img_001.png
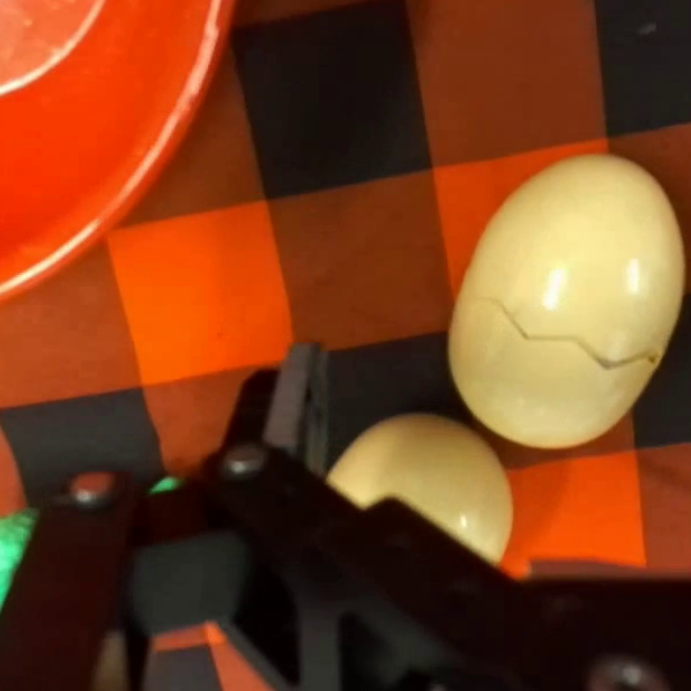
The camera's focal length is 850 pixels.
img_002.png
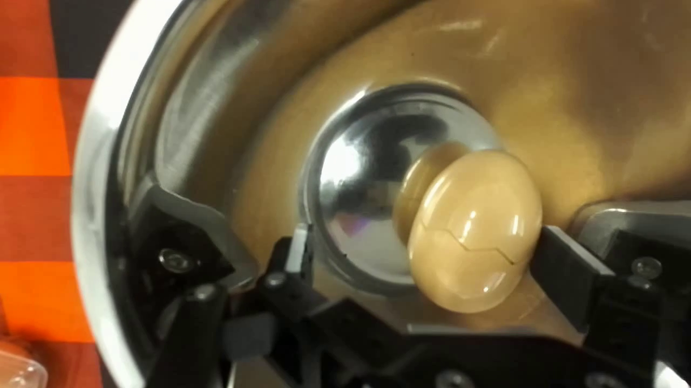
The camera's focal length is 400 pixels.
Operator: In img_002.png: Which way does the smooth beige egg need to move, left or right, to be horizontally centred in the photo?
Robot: left
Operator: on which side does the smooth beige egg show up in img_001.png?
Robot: right
